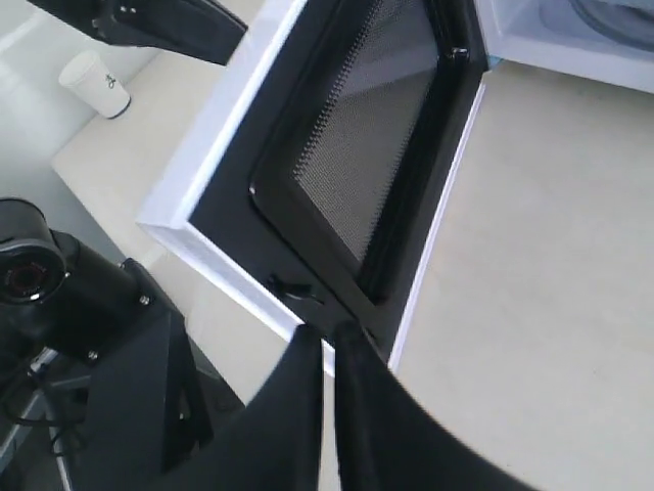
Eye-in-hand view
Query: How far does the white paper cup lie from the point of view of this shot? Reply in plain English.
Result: 0.809 metres.
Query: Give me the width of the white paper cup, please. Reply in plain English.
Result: It measures about 0.066 metres.
